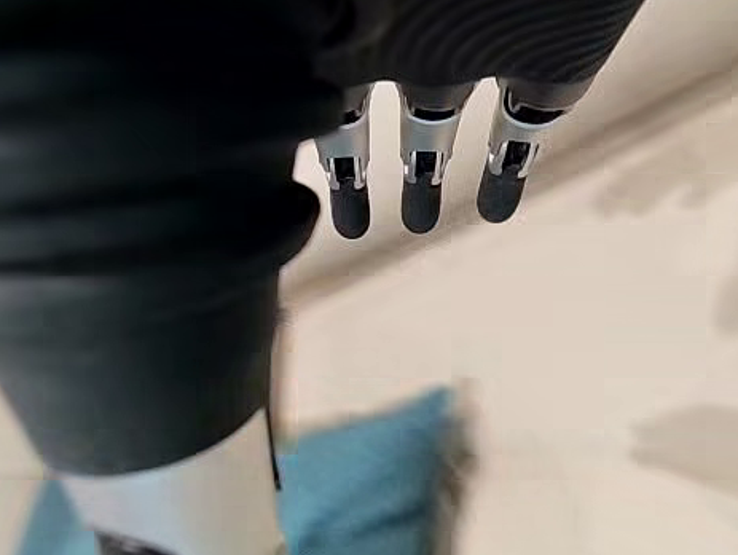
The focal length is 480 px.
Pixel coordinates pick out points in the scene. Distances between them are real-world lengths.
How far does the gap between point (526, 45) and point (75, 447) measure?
0.295 feet

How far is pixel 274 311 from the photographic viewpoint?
0.235 feet

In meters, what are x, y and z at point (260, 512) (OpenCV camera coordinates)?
(-0.018, 0.039, 0.082)

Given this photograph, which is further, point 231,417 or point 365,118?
point 365,118

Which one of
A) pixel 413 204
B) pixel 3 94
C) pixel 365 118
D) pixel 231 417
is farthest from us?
pixel 413 204

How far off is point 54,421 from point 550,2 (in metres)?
0.091

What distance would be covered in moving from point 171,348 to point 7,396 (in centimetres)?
2.2

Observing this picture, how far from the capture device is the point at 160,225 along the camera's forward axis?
5.6 cm

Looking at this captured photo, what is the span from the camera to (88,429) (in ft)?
0.207

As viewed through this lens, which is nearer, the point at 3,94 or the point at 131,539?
the point at 3,94

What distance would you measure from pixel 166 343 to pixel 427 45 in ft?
0.193

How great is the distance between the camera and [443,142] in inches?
6.83

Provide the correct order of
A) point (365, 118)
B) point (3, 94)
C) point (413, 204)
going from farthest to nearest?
point (413, 204)
point (365, 118)
point (3, 94)

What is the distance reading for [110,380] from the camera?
0.199 feet

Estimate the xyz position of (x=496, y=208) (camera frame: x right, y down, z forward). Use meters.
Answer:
(0.045, -0.025, 0.171)

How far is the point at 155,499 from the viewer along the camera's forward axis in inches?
2.66

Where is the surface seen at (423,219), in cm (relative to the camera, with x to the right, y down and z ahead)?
(2.1, -2.3, 19.1)

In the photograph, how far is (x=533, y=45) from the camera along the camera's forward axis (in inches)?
3.16

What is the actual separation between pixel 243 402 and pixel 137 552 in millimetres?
26

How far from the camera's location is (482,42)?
3.07 inches

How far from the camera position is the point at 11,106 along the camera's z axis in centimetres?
4.7

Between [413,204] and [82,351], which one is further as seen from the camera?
[413,204]

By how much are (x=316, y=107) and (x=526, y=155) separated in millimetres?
108
